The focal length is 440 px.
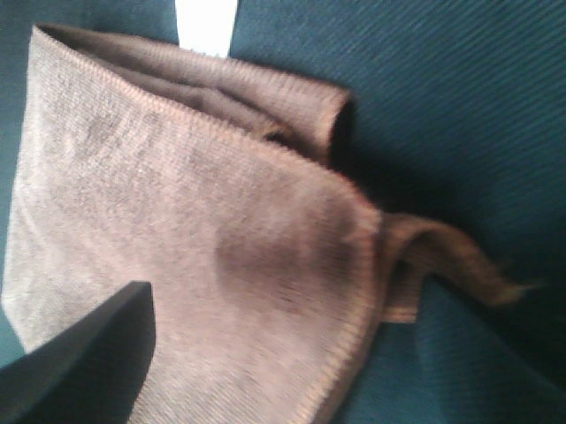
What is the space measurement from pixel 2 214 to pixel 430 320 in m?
0.29

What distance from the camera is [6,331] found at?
0.32 m

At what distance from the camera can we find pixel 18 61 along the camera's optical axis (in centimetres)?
25.6

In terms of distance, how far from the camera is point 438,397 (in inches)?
4.28

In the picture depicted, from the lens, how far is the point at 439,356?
10.6cm

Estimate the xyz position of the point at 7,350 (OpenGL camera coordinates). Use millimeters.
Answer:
(-198, -111, -321)

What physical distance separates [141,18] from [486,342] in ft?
0.59

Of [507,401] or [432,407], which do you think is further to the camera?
[432,407]

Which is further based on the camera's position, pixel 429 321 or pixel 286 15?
pixel 286 15

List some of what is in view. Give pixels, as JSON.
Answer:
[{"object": "folded layers", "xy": [203, 238]}]

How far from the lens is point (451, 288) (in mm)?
107

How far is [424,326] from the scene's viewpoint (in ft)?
0.38

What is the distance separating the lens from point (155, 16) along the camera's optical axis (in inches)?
7.37

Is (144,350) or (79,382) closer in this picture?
(79,382)

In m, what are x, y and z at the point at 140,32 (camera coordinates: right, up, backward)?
(-0.062, 0.072, -0.194)

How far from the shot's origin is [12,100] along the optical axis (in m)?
0.27

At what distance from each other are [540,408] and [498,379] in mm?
13
